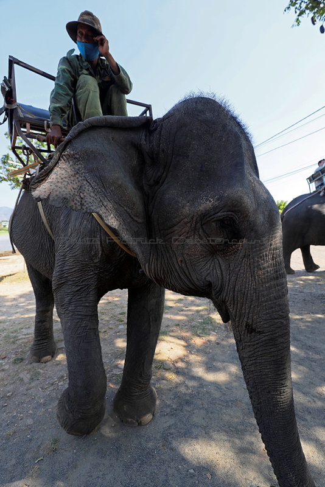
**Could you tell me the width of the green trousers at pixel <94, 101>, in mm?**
330 mm.

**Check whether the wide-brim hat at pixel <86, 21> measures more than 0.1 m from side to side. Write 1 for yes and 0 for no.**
1

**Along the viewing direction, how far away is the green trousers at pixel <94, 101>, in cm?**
268.8 cm.

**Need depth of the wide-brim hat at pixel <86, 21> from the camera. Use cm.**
265.9 cm.

